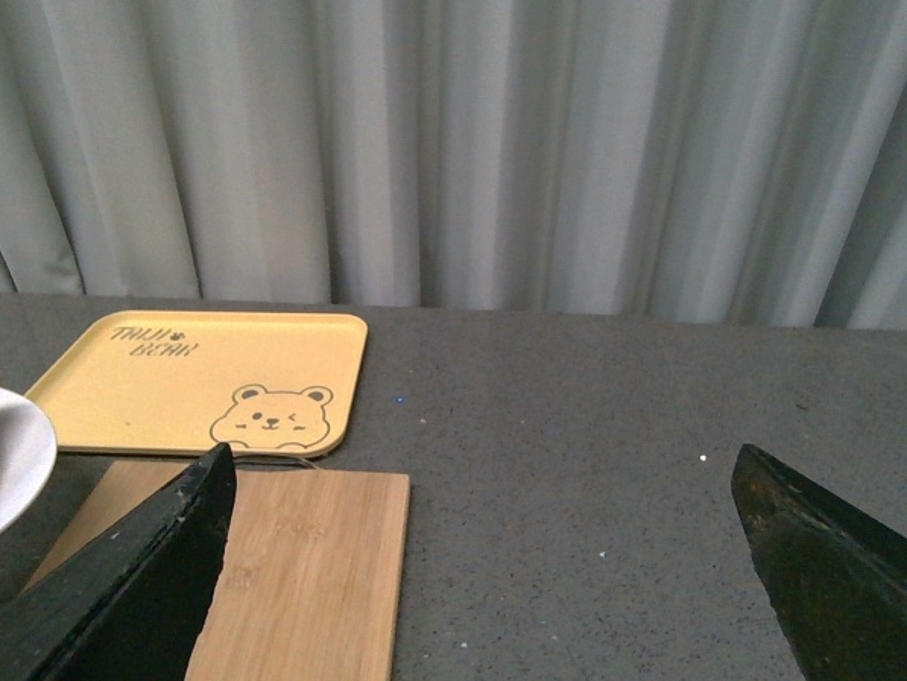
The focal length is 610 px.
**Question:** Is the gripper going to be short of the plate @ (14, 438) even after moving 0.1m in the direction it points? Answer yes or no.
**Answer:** yes

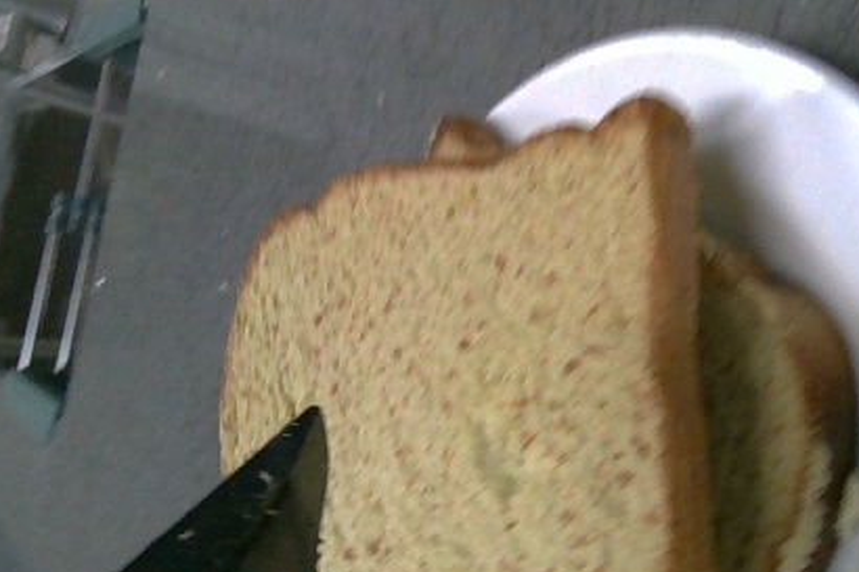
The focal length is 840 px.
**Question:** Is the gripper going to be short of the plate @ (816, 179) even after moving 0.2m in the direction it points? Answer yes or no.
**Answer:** no

